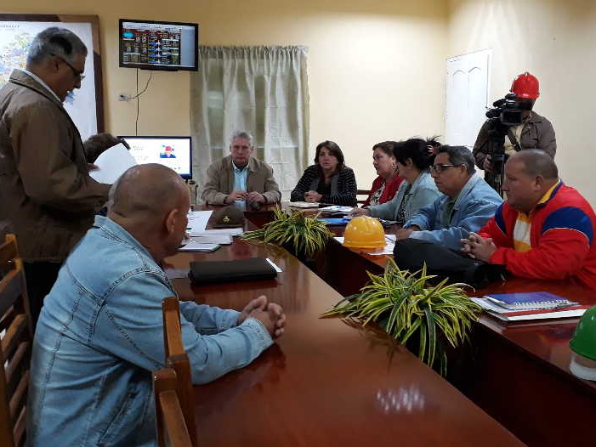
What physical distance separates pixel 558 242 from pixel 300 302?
98 centimetres

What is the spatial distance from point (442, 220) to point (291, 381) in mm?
2146

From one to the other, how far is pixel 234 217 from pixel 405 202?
1072 millimetres

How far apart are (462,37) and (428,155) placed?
2919 mm

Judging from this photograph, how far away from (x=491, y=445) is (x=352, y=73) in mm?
5441

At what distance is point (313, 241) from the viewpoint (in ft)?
9.13

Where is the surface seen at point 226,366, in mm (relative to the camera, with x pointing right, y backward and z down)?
(-147, -1209, 295)

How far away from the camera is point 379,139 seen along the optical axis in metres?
6.16

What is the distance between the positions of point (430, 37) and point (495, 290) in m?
4.84

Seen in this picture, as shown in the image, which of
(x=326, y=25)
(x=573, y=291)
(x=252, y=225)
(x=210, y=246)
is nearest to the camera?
(x=573, y=291)

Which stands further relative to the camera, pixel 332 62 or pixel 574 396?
pixel 332 62

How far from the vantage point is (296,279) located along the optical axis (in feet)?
6.60

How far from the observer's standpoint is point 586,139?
432 cm

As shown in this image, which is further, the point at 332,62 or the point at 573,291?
the point at 332,62

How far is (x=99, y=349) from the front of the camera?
111 centimetres

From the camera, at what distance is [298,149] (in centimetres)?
595

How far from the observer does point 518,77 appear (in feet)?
14.5

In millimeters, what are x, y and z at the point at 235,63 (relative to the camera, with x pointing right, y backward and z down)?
(-610, -5700, -1559)

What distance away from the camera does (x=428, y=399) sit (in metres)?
1.09

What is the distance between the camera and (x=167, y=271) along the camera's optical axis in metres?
2.11

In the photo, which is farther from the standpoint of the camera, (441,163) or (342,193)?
(342,193)

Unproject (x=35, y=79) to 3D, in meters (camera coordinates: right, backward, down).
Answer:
(-0.89, -2.03, -0.49)

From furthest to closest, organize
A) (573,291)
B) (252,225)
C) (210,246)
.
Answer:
(252,225), (210,246), (573,291)
